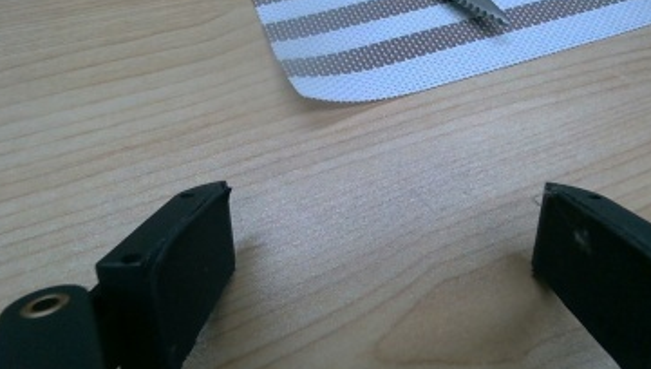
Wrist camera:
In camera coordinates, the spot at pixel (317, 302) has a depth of 9.9 cm.
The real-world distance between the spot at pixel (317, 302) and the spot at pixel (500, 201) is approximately 5.9 cm.
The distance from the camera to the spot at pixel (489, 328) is 9.4 cm.
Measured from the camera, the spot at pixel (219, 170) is 11.8 cm away.
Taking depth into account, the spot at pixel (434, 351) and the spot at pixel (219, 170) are 7.7 cm apart.
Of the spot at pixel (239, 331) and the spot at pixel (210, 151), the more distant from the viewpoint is the spot at pixel (210, 151).
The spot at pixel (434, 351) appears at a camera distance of 9.2 cm.
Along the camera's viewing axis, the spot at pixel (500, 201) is 11.0 cm out.
